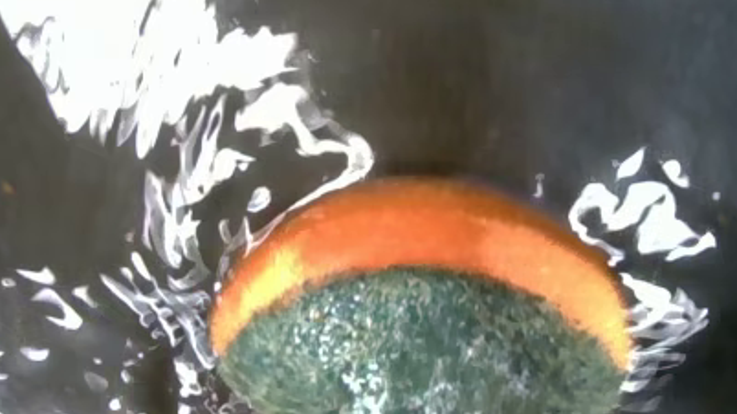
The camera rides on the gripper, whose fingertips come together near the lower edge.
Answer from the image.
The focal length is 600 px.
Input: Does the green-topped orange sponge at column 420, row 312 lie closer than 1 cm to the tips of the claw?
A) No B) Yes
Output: A)
